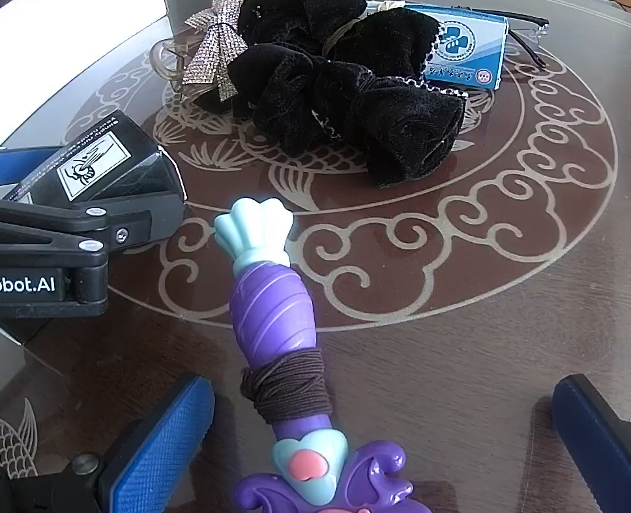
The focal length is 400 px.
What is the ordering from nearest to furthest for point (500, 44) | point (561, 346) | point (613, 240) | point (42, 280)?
point (42, 280) → point (561, 346) → point (613, 240) → point (500, 44)

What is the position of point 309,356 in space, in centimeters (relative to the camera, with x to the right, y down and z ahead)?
(-0.2, 2.5, 9.8)

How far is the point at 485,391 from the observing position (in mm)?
109

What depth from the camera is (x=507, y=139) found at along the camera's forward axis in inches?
6.95

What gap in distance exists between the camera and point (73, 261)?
0.094m

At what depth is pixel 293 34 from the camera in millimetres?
184

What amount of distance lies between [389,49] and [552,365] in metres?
0.145

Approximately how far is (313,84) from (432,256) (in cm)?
8.8

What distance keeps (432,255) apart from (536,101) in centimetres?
13.7

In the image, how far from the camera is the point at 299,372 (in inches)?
3.73

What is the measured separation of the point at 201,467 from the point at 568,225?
16.3cm

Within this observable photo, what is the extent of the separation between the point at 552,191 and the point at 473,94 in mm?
83

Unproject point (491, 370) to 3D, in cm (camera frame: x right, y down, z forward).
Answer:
(5.4, 3.6, 11.2)

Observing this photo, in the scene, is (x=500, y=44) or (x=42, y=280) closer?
(x=42, y=280)

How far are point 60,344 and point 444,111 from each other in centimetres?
17.5

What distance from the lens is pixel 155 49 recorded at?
0.195m

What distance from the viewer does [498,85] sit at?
0.193 m

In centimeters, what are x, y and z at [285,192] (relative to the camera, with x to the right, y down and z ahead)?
(-1.3, -2.7, 17.0)

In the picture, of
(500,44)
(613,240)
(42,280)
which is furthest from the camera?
(500,44)

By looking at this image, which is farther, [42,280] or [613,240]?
[613,240]

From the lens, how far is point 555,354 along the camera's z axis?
0.111 meters

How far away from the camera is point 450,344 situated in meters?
0.120
